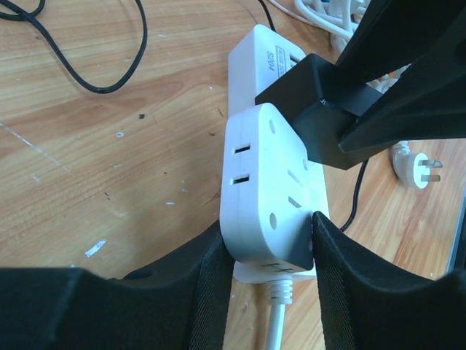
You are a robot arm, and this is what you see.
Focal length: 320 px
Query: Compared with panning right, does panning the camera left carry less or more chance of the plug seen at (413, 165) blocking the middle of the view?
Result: less
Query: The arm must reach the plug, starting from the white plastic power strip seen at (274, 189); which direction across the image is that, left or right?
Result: right
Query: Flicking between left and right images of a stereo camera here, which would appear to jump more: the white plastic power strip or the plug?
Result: the white plastic power strip
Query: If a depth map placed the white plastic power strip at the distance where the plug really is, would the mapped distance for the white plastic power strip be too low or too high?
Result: too high
